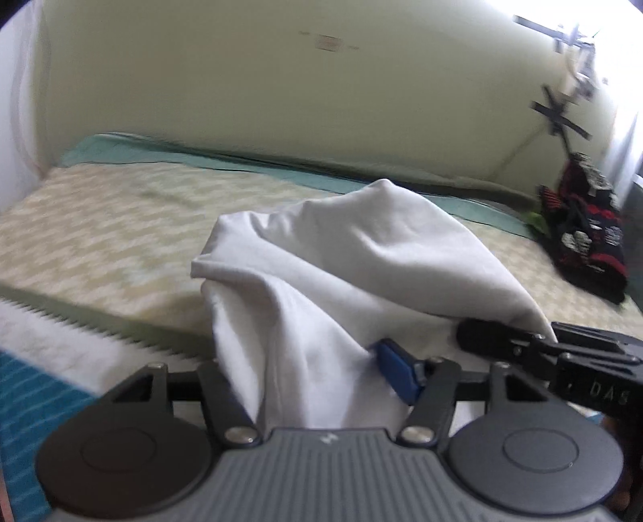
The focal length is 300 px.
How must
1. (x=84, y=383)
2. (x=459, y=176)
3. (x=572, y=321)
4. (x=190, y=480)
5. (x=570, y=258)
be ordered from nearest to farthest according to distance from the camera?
(x=190, y=480) → (x=84, y=383) → (x=572, y=321) → (x=570, y=258) → (x=459, y=176)

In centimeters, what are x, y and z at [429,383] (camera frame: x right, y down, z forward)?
(3.0, 3.3, 8.4)

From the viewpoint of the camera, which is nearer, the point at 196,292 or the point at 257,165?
the point at 196,292

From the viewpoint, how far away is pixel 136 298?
192 mm

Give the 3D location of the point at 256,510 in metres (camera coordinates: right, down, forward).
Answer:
(-0.013, 0.040, 0.038)

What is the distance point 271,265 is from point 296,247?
0.02 metres

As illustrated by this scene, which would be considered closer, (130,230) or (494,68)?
(130,230)

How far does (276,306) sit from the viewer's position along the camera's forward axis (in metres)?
0.11

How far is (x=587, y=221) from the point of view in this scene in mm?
381

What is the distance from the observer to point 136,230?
25.4cm

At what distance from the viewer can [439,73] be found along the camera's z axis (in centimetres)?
43.1

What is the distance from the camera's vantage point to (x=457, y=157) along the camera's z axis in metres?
0.54

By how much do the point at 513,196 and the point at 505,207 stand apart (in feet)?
0.14

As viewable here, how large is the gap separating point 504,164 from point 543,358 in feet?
1.93

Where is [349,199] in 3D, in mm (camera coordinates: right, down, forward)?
(9, -38, 151)

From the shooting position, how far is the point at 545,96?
456 mm

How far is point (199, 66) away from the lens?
1.282 feet

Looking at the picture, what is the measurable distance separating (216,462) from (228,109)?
53.6 cm

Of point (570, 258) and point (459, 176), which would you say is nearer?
point (570, 258)

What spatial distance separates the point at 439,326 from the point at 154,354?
0.567 feet

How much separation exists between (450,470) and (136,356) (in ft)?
0.61

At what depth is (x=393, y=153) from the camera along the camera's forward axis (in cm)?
52.5

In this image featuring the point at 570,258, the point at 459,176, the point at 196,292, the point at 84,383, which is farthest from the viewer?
the point at 459,176
